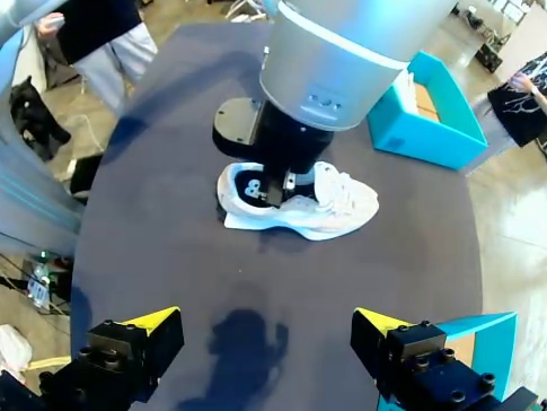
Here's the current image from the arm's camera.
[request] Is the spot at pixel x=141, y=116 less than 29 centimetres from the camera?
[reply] no
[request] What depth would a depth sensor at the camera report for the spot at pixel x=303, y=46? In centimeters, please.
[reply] Looks like 11.8 centimetres.
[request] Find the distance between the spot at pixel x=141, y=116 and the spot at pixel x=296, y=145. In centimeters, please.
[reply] It comes to 48.6 centimetres.
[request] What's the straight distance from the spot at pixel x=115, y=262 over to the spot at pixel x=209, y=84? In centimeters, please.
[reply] Somewhere around 48.5 centimetres.
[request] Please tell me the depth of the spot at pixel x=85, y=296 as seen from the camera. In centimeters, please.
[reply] Approximately 33.9 centimetres.
